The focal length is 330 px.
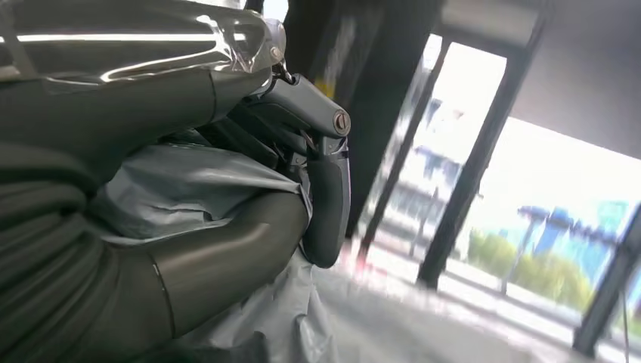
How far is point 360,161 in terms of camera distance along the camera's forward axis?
11.46 inches
